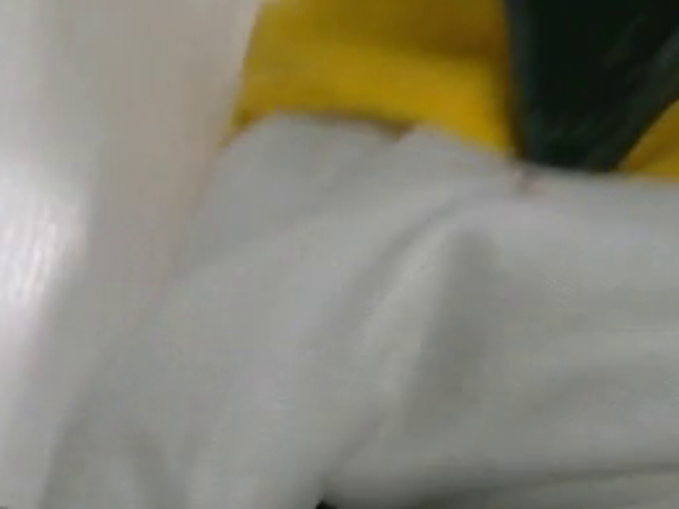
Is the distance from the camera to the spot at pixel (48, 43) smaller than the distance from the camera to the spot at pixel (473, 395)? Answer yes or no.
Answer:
No.
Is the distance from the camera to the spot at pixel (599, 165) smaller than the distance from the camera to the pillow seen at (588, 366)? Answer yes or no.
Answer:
No.
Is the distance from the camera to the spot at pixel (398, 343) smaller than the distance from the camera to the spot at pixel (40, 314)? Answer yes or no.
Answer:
Yes.
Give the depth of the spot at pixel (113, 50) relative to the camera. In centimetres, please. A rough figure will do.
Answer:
29 cm.
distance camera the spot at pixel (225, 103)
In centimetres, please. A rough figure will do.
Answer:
30 cm.
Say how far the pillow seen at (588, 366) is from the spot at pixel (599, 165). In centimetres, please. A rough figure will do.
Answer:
4 cm.
